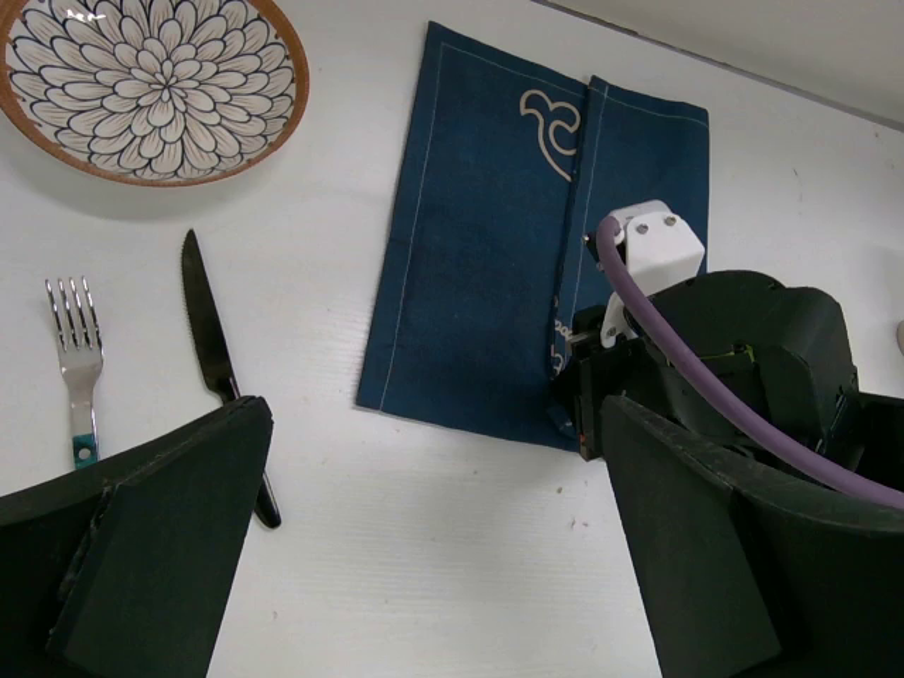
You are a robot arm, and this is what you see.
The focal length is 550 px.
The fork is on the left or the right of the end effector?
left

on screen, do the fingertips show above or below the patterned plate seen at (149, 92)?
below

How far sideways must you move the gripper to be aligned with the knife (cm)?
16.2 centimetres left

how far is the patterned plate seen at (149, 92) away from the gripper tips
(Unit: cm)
39.5 centimetres

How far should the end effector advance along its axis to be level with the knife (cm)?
15.9 centimetres

